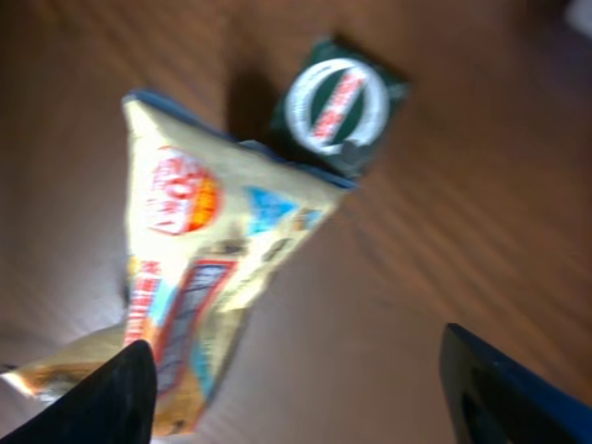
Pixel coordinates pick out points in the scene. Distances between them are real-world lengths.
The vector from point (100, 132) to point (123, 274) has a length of 0.099 metres.
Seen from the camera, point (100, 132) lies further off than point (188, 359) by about 0.035 metres.
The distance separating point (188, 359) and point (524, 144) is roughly 0.250 metres.
